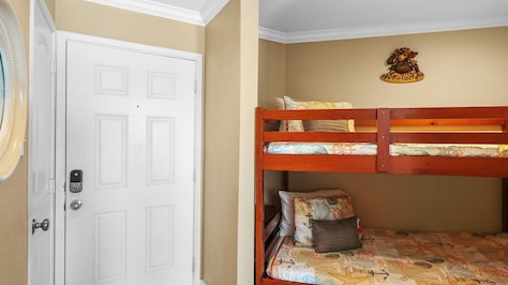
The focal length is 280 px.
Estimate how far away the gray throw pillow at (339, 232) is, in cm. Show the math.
Edge pixels: (312, 235), (360, 235)
True size ≈ 38.3 cm
Apparent size = 360 − 312 = 48 px
Distance from the camera = focal length × true size ÷ apparent size = 280 × 38.3 ÷ 48 = 223.4 cm
